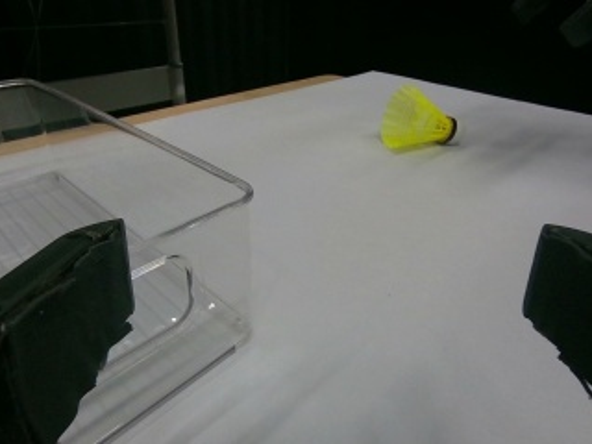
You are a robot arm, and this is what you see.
Measured from the camera, the farther of the tray at pixel column 204, row 174 and the shuttlecock at pixel column 415, row 119 is the shuttlecock.
The distance from the camera to the surface at column 391, row 47 comes out to 1.00 metres.
From the viewpoint of this photo, the surface at column 389, row 417 is 0.16 metres away.
In this image, the depth of the surface at column 100, row 185 is roughly 0.27 metres.
